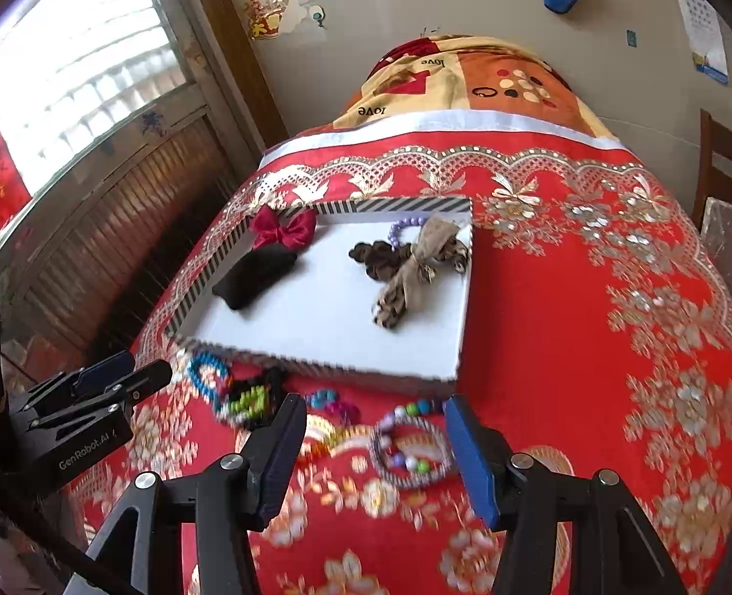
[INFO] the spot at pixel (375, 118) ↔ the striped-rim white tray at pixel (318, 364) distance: 19.0 inches
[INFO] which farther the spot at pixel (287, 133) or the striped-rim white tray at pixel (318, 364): the spot at pixel (287, 133)
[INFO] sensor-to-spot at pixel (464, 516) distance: 6.4 inches
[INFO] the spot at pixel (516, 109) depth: 16.2 inches
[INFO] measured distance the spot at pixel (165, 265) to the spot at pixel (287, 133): 22.4 inches
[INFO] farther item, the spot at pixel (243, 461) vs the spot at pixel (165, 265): the spot at pixel (165, 265)
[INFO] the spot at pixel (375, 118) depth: 20.2 inches
